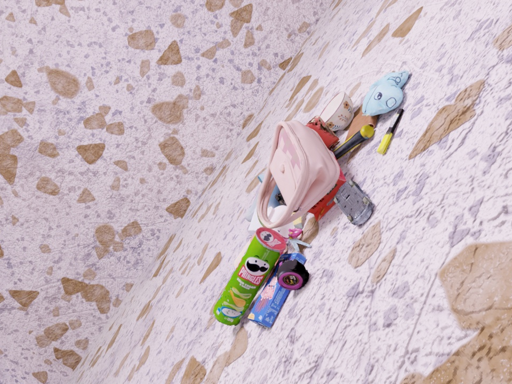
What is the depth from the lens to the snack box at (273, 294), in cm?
100.2
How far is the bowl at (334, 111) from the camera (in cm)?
129.4
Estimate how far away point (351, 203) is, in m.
0.90
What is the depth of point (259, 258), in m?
1.08
